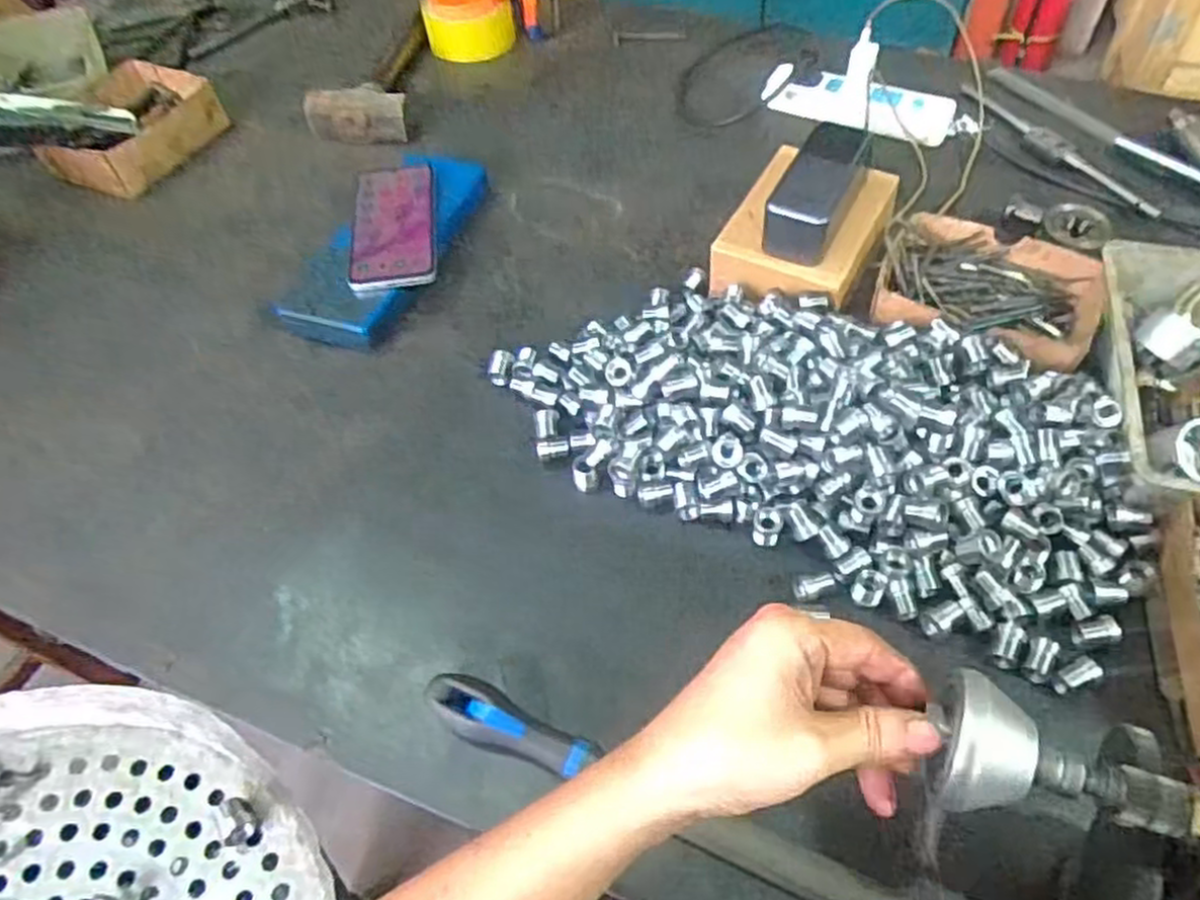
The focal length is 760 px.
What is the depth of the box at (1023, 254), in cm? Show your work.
Opposite edges: (880, 269), (1097, 332)
Physical size across the line of sight ≈ 19.2 cm
Size in pixels = √((1097 - 880)² + (332 - 269)²) = 226 px
Distance from the camera = focal length × physical size / size in pixels = 760 × 19.2 / 226 = 64.6 cm
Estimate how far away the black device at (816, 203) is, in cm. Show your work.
Opposite edges: (847, 127), (780, 258)
Physical size across the line of sight ≈ 12.6 cm
Size in pixels = √((847 - 780)² + (258 - 127)²) = 147 px
Distance from the camera = focal length × physical size / size in pixels = 760 × 12.6 / 147 = 65.1 cm
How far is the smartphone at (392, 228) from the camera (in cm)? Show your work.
Opposite edges: (394, 168), (393, 289)
Physical size across the line of sight ≈ 11.3 cm
Size in pixels = √((394 - 393)² + (289 - 168)²) = 121 px
Distance from the camera = focal length × physical size / size in pixels = 760 × 11.3 / 121 = 71.0 cm
